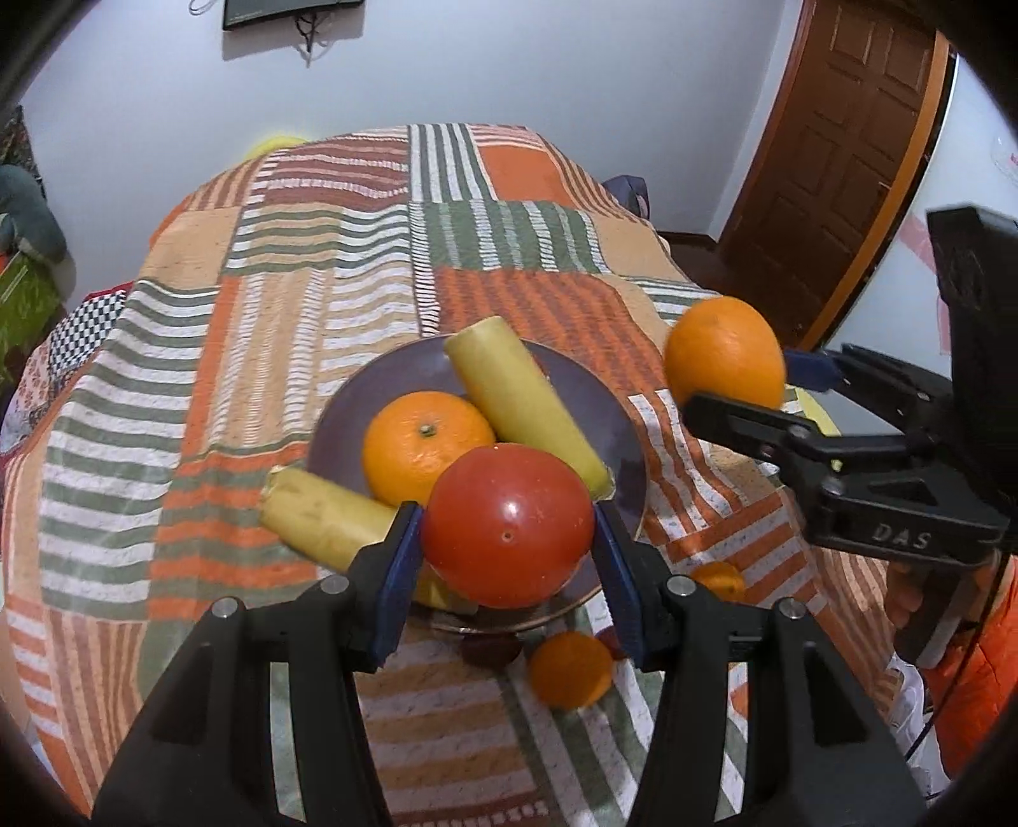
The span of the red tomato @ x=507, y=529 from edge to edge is 1.7 in.
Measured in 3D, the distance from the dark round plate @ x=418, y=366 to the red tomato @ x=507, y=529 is 7.1 in.
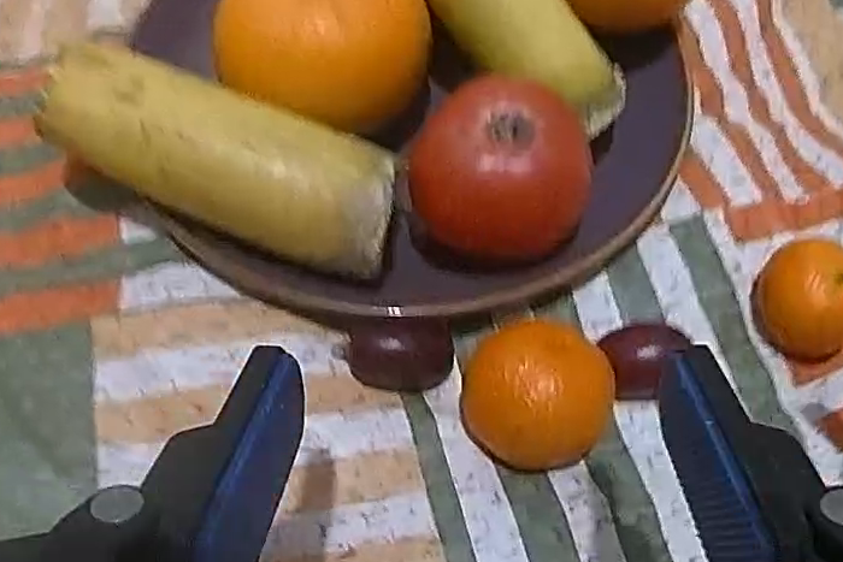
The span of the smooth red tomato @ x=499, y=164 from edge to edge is 1.9 in.
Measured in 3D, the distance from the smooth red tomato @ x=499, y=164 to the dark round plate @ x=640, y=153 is 2.6 in.
